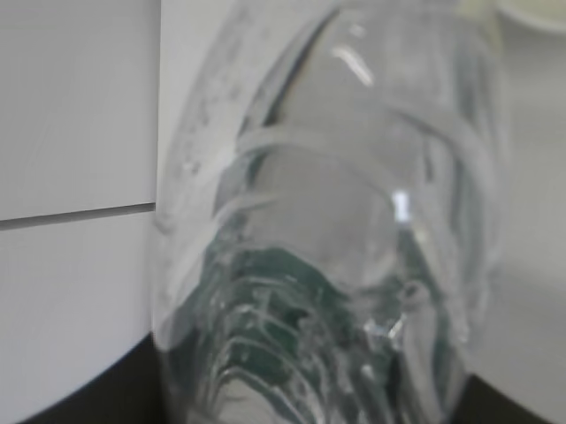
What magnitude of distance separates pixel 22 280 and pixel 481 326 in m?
0.324

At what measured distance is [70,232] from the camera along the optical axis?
35.6cm

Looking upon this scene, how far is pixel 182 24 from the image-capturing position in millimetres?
359

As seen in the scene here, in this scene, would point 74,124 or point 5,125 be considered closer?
point 5,125

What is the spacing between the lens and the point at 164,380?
0.253 feet

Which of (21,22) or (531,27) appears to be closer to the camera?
(531,27)

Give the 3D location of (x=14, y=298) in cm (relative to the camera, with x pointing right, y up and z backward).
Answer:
(-20.7, -7.8, -33.9)

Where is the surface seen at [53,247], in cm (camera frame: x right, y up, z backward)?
(-18.3, -4.1, -35.0)

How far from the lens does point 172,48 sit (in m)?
0.375

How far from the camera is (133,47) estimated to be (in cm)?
36.4

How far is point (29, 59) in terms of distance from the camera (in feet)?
1.021

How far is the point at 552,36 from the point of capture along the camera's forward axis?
0.563ft

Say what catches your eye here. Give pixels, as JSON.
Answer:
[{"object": "blurred bottle", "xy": [328, 222]}]

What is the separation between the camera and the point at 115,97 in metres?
0.360

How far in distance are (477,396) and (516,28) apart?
16.2cm

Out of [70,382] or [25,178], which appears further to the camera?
[70,382]

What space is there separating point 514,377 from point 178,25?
0.339 meters

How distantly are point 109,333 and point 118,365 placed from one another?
1.197 ft
